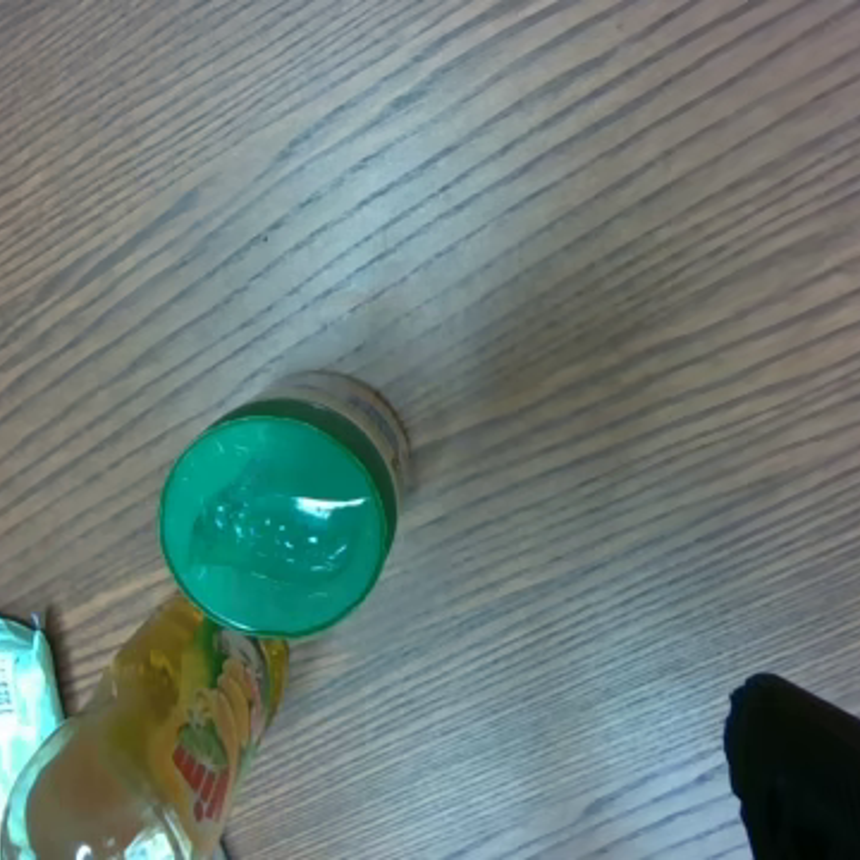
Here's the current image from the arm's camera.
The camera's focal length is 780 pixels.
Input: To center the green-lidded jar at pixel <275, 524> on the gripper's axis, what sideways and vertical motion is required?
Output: You'd move 0.9 in to the left and 1.6 in down.
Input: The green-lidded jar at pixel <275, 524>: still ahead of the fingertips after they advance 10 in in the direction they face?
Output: No
